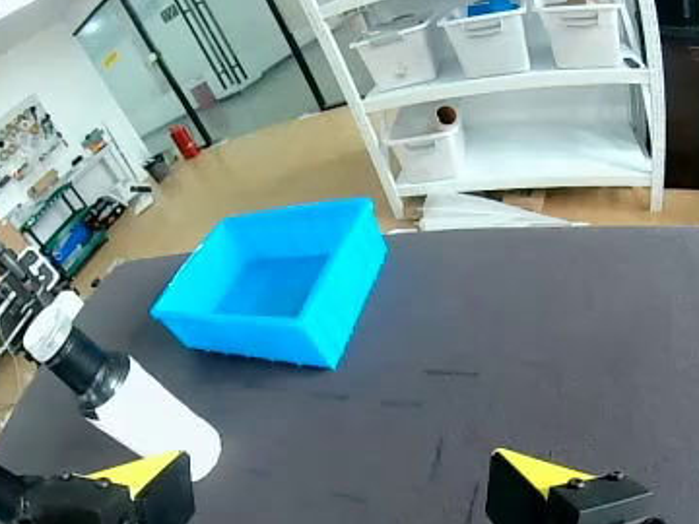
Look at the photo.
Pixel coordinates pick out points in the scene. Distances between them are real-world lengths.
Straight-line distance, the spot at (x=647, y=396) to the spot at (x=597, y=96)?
1.60 meters
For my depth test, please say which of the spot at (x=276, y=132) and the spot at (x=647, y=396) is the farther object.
the spot at (x=276, y=132)
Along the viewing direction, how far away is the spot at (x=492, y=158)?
1.55 meters
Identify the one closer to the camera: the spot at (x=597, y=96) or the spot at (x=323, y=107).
the spot at (x=597, y=96)
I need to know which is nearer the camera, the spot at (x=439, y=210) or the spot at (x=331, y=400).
the spot at (x=331, y=400)
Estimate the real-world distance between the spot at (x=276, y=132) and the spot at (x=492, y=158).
2.73 meters
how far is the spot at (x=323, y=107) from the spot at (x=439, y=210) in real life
2.63 meters
